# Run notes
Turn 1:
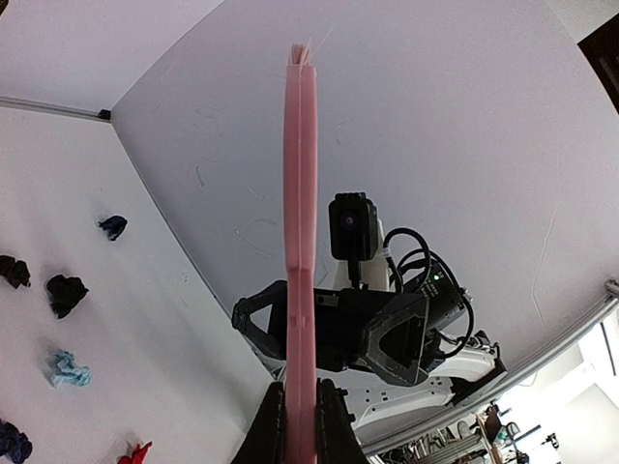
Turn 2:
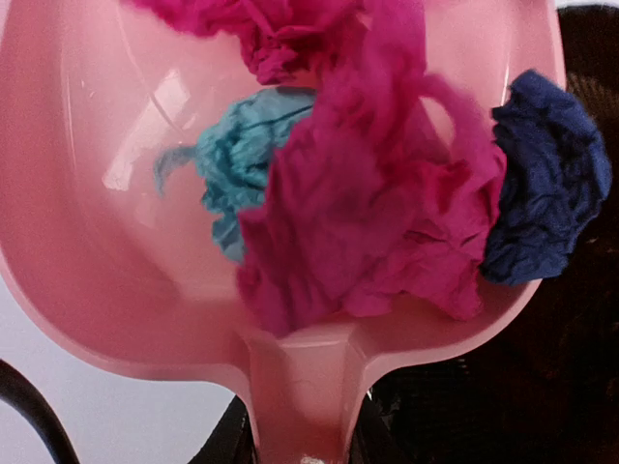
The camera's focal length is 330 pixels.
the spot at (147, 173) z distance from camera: 81 mm
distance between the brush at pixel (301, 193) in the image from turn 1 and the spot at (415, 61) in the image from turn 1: 581 mm
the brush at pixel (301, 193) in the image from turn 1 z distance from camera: 105 mm
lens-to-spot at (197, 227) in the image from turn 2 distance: 85 mm
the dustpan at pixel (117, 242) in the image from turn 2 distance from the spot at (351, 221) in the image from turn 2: 64 mm
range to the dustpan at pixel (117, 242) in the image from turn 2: 83 mm
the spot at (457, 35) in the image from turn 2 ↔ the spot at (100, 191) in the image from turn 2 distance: 113 mm
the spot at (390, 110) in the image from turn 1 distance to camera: 574 mm
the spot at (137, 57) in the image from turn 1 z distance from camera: 608 mm
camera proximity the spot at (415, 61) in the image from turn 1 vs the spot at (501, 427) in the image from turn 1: the spot at (415, 61) in the image from turn 1
